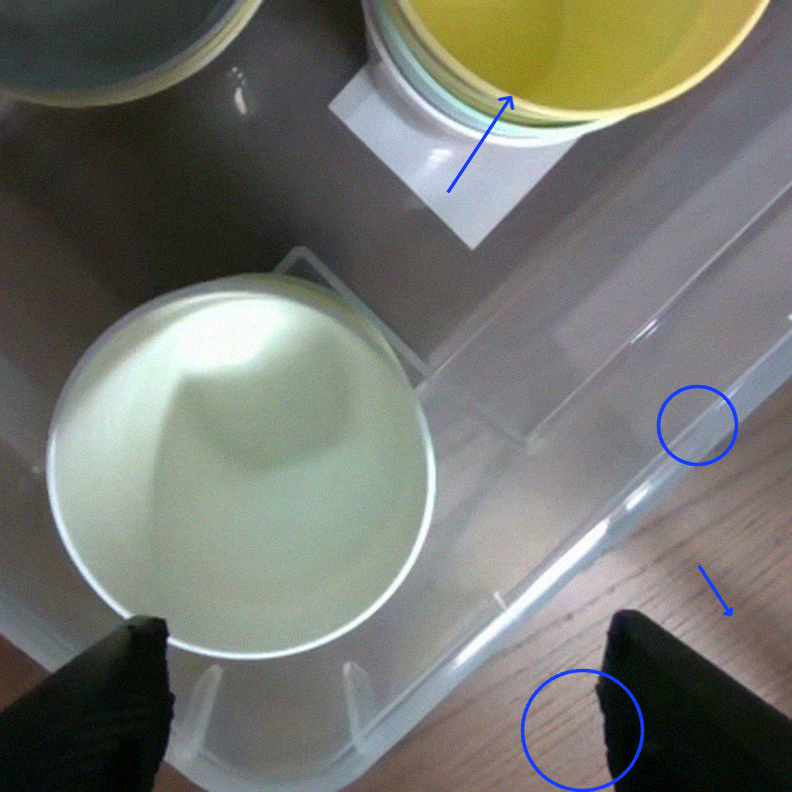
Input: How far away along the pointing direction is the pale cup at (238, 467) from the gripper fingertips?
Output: 67 mm
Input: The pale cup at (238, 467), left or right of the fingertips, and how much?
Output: left by 29 mm
